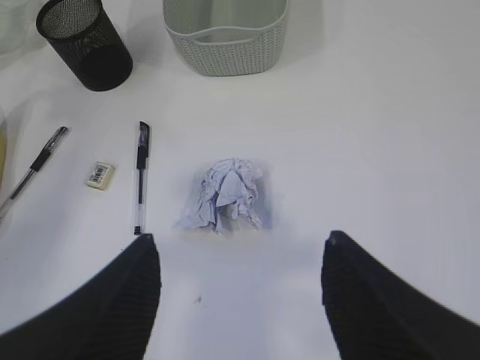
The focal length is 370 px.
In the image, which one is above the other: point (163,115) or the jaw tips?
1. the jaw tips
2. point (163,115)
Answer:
2. point (163,115)
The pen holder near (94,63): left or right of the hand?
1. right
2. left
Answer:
2. left
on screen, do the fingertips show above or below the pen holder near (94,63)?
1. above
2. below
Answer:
2. below
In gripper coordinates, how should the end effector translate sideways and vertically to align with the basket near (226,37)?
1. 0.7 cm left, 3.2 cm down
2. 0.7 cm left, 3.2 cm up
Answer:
2. 0.7 cm left, 3.2 cm up
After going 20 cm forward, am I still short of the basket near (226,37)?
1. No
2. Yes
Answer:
2. Yes
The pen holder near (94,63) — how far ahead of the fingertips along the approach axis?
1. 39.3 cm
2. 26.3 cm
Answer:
1. 39.3 cm
